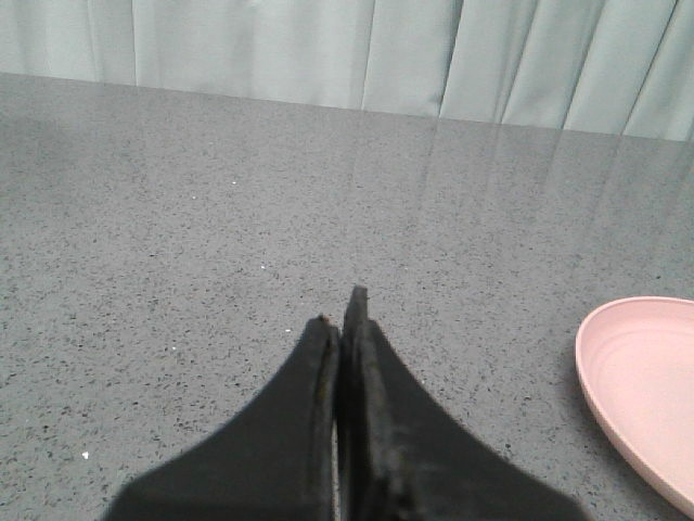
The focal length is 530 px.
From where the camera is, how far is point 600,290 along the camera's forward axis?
432 mm

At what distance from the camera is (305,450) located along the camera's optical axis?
0.066 m

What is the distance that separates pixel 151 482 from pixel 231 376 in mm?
264

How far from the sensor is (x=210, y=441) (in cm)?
6.9

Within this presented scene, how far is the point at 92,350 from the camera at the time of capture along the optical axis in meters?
0.317

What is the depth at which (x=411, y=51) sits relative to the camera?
0.737 meters

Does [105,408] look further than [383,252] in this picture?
No

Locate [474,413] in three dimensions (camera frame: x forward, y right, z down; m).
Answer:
(0.307, 0.073, 0.101)

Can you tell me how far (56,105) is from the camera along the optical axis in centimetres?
65.5

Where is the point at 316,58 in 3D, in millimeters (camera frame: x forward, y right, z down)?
(742, -44, -248)

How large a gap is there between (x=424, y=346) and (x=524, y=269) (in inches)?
5.69

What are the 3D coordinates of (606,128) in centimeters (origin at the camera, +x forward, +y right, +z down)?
(80.7, 39.0, -16.2)

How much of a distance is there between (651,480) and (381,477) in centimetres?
25.8

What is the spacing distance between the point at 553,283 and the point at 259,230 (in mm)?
247

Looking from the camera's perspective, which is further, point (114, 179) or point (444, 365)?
point (114, 179)

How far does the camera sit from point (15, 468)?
24.9cm

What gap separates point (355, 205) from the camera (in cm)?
51.3

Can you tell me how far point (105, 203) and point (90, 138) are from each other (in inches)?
6.07

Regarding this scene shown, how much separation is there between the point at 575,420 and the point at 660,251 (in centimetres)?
26.7

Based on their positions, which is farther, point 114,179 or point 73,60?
point 73,60

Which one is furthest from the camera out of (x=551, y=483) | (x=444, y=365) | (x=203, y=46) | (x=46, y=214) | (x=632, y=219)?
(x=203, y=46)

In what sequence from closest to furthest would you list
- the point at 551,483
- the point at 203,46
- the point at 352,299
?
the point at 352,299
the point at 551,483
the point at 203,46

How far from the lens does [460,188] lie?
578 millimetres
